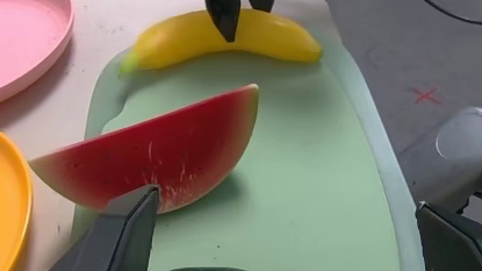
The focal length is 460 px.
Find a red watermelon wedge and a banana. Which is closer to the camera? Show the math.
Red watermelon wedge: at (184, 149), depth ≈ 24.9 cm
Banana: at (178, 38), depth ≈ 36.4 cm
Compare the depths: 24.9 < 36.4
Closer: red watermelon wedge
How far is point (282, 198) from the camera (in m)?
0.29
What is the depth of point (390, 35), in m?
1.69
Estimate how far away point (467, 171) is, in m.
0.43
